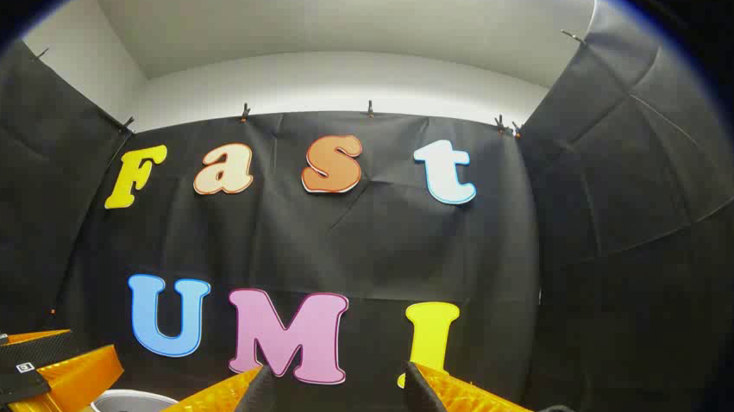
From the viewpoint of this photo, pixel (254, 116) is 116 centimeters away.
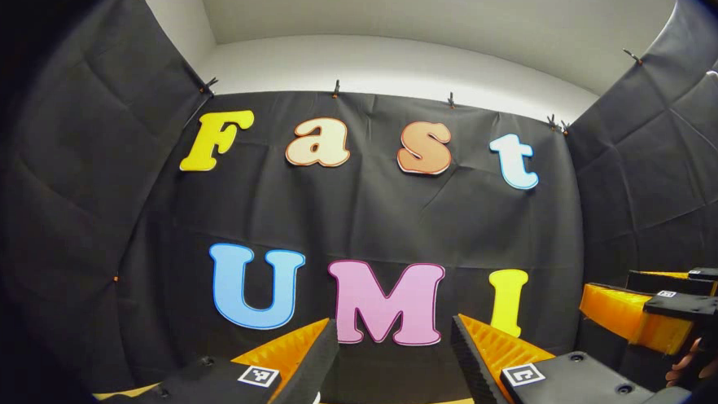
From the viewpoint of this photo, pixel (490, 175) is 84 centimeters away.
